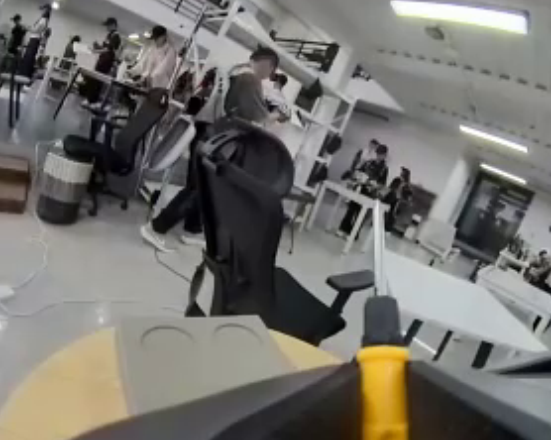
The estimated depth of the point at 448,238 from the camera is 12.4 ft.
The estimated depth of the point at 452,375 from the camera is 0.2 ft.
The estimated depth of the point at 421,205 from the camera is 14.7 ft.
